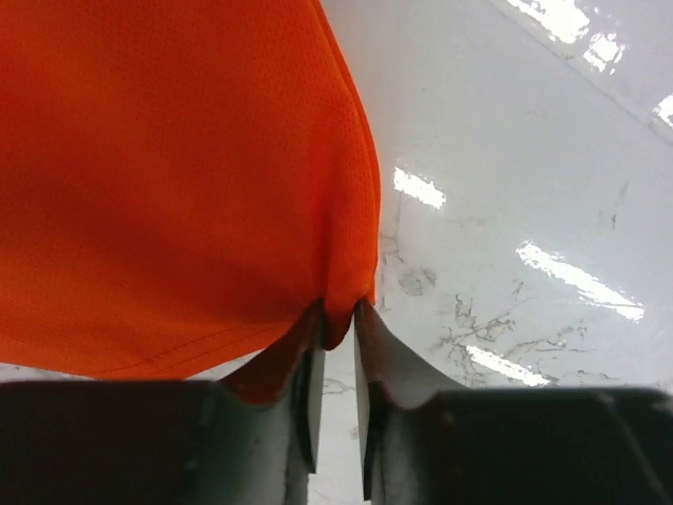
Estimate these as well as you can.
I want to know how far the surface at (657, 110) is from the camera.
Maybe 11.5 centimetres.
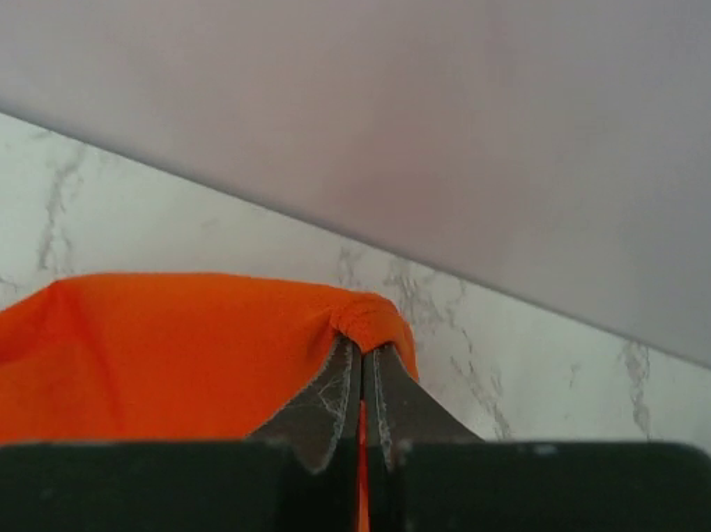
I want to know how far the surface at (293, 230) is from the camera.
Maybe 39.0 centimetres.
